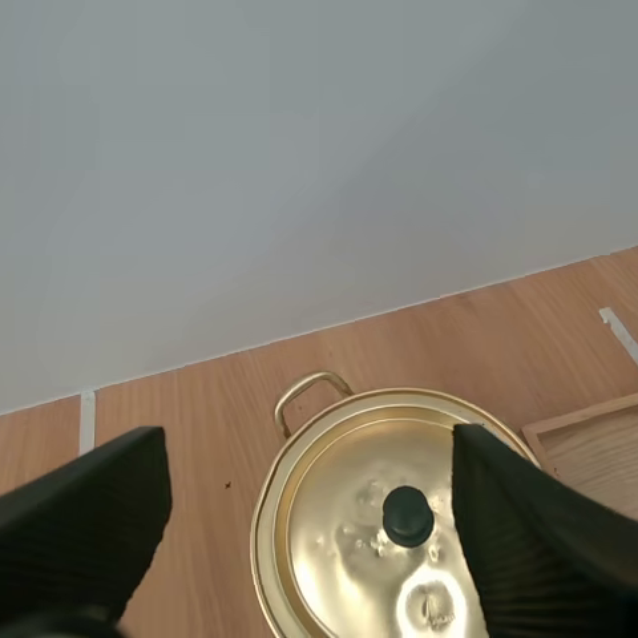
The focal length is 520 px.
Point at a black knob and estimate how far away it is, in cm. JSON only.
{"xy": [408, 513], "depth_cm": 26.4}
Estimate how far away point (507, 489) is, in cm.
8.3
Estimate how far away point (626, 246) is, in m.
0.503
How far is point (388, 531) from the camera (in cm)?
27.7
